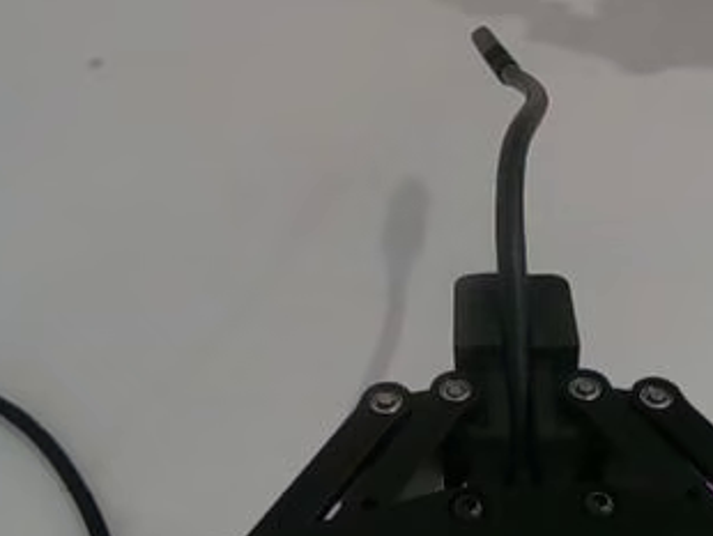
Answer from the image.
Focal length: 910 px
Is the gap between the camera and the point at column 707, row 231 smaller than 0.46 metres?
Yes.
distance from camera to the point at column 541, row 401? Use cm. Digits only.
14.7
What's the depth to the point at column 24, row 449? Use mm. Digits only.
291
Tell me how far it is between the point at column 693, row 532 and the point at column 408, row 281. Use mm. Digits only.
199
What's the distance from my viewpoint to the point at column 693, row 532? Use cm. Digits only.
10.3
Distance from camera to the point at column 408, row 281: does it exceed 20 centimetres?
Yes.
